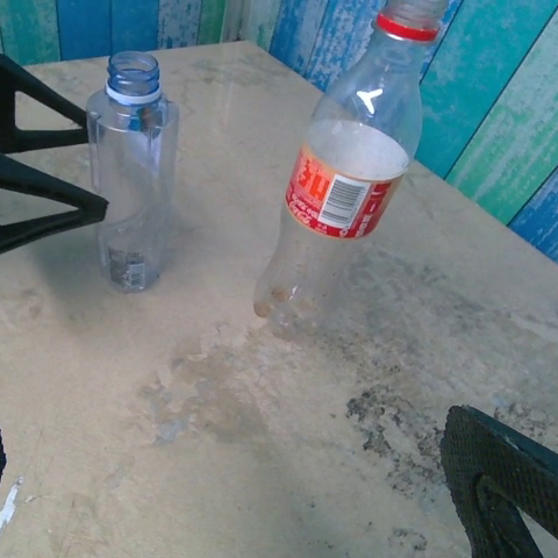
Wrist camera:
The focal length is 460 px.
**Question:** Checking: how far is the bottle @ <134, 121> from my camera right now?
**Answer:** 26.5 cm

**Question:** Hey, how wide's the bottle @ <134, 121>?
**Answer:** 5.3 cm

